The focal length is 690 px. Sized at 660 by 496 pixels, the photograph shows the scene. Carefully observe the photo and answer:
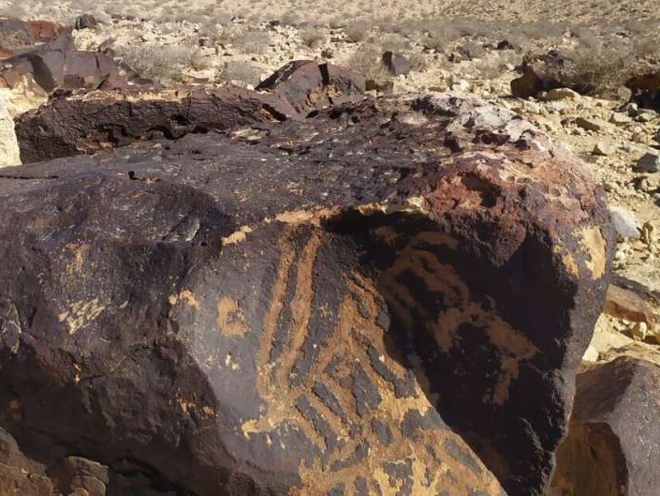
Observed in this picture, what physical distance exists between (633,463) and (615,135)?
15.1 feet

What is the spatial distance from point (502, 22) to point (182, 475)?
1739 cm

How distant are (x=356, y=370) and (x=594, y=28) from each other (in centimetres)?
1525

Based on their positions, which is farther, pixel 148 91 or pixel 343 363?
pixel 148 91

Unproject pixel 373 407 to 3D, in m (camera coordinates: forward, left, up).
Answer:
(1.78, -0.11, -0.41)

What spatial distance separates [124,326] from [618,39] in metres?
13.3

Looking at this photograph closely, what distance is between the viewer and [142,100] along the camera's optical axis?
3118 mm

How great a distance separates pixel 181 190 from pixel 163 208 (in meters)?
0.07

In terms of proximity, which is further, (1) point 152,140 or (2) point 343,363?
(1) point 152,140

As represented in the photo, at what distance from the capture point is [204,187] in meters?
1.92

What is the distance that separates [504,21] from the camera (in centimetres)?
1825

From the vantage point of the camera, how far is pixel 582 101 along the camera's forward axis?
7.21 meters

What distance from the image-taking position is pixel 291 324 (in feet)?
5.78

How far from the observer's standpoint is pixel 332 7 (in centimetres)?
2264

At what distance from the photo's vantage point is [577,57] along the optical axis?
27.0 feet

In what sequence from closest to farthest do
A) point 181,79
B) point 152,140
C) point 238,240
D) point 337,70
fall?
point 238,240 < point 152,140 < point 337,70 < point 181,79

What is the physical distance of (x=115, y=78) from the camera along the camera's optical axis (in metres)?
6.21

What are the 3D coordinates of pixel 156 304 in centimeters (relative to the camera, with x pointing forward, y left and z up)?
(167, 42, -14)

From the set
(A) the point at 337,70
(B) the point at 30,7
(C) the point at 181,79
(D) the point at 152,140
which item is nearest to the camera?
(D) the point at 152,140

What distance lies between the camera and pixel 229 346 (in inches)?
66.0

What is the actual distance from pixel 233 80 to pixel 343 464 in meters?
7.09

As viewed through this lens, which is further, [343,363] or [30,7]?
[30,7]

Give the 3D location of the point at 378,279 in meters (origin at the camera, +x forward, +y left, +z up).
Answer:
(1.84, -0.13, -0.08)
